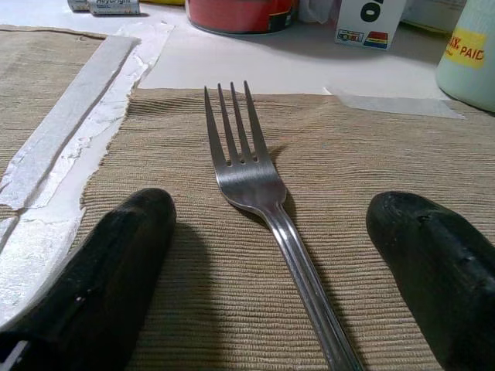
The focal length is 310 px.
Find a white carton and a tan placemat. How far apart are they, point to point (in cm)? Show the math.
White carton: at (368, 22), depth: about 24.9 cm
Tan placemat: at (227, 311), depth: about 8.9 cm
Offset across the image: about 19.6 cm
Depth offset = 24.9 - 8.9 = 16.0 cm
Total distance = sqrt(offset across the image^2 + depth offset^2) = sqrt(19.6^2 + 16.0^2) = 25.3 cm
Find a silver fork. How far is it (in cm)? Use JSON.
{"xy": [250, 182], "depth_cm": 12.7}
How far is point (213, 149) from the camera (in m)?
0.14
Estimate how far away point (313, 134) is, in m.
0.16
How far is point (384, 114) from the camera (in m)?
0.18
